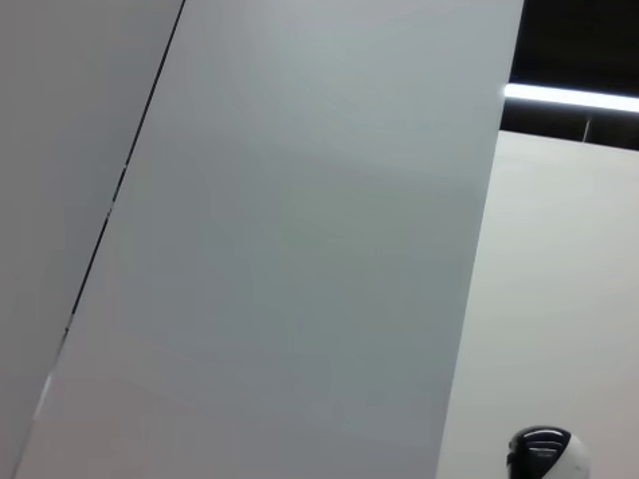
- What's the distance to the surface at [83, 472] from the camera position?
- 80.2 centimeters from the camera.
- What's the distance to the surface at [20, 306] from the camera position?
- 77.2 centimeters from the camera.
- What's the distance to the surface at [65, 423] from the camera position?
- 82.1 centimeters from the camera.
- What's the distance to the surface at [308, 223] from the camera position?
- 89.0 centimeters from the camera.
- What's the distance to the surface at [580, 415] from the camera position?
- 307.8 centimeters from the camera.
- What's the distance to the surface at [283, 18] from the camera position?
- 99.7 centimeters from the camera.
